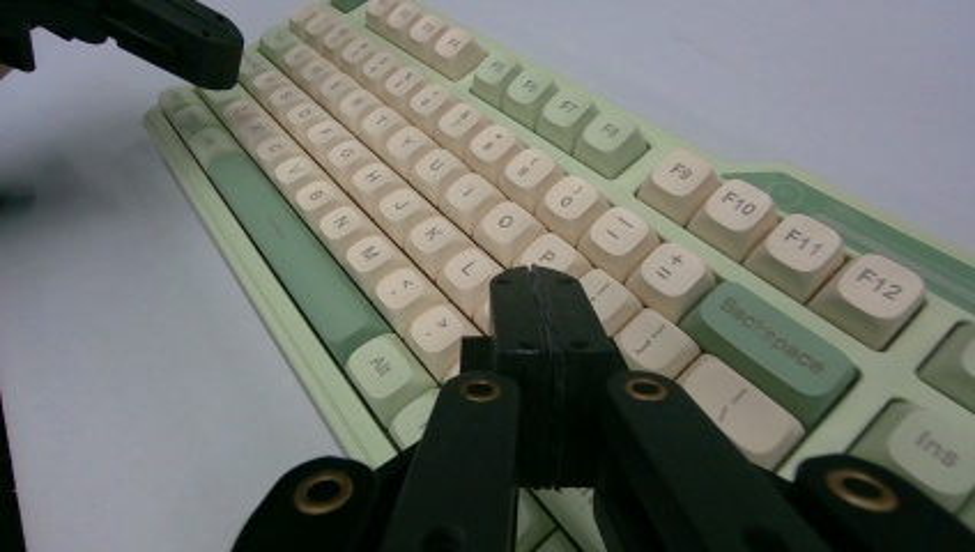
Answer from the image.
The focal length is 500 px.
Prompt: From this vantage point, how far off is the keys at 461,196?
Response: 16.5 centimeters or so.

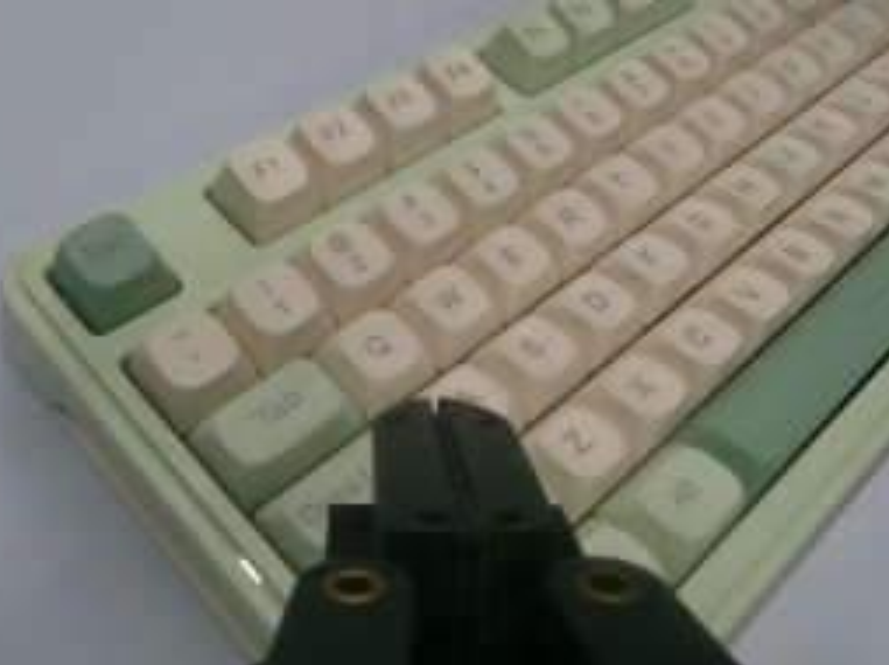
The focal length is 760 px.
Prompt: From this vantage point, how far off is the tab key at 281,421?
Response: 13.1 centimeters or so.

